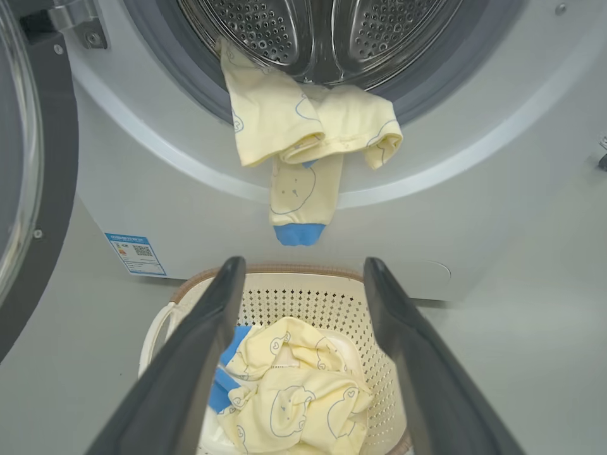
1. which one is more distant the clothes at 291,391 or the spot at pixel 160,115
the clothes at 291,391
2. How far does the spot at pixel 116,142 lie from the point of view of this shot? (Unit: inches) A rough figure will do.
Looks like 13 in.
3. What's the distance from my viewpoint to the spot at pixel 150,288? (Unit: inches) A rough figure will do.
It's about 22 in away.
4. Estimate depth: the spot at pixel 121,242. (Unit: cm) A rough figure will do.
Somewhere near 47 cm.
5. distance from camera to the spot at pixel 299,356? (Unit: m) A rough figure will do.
Roughly 0.47 m from the viewpoint.
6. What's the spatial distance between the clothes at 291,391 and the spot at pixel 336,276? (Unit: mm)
Roughly 159 mm in a straight line.
